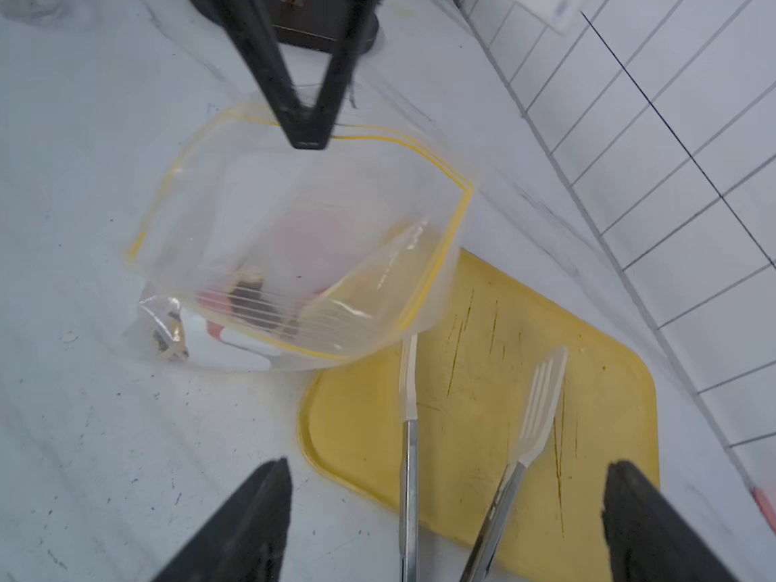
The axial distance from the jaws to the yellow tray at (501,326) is 0.283 m.
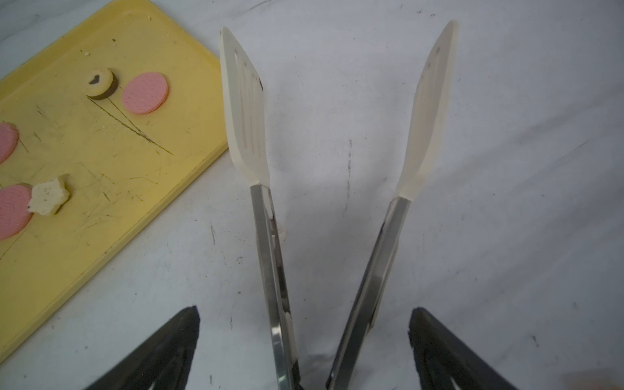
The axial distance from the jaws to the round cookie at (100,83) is 0.165 m.
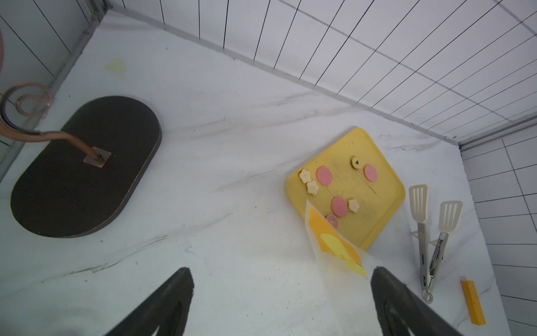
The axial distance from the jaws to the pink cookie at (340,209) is 0.277 m.
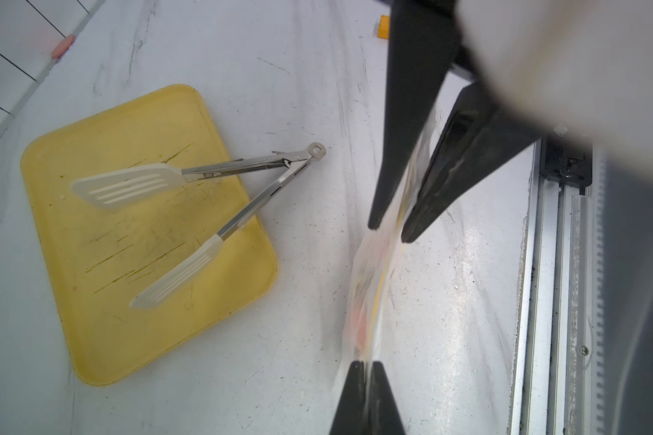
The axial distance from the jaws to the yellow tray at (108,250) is 0.187 m.
